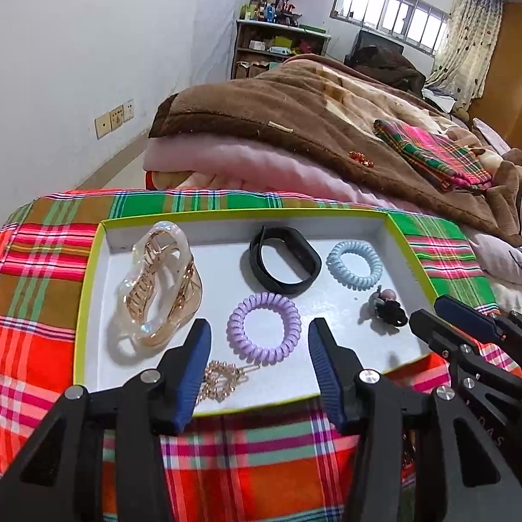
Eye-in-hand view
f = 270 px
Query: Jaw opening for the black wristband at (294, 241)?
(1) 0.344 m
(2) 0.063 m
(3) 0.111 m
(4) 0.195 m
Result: 2
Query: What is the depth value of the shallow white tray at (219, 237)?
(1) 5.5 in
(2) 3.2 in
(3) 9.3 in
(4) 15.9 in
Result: 3
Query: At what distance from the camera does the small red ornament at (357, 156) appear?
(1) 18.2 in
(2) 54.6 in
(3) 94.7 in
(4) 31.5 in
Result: 1
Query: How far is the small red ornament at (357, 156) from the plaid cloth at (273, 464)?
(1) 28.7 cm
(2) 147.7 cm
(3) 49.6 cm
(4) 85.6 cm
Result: 3
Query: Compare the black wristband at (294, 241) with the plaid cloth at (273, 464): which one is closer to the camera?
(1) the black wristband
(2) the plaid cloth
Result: 2
